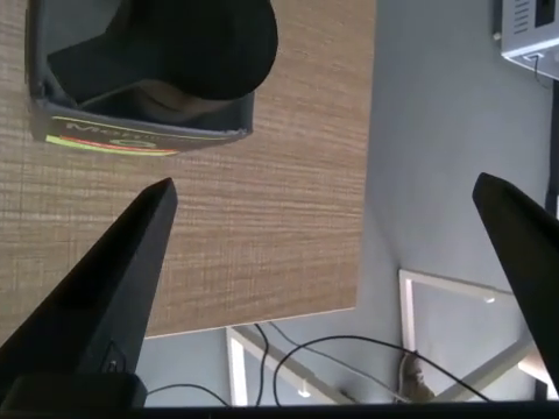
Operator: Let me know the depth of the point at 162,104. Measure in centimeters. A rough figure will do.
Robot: Roughly 10 cm.
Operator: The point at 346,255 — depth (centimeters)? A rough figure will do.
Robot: Around 29 cm.
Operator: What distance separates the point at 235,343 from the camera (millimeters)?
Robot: It's roughly 1061 mm from the lens.
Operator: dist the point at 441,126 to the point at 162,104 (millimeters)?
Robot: About 1597 mm apart.
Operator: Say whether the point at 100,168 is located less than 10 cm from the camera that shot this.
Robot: no
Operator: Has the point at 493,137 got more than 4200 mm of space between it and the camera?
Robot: no
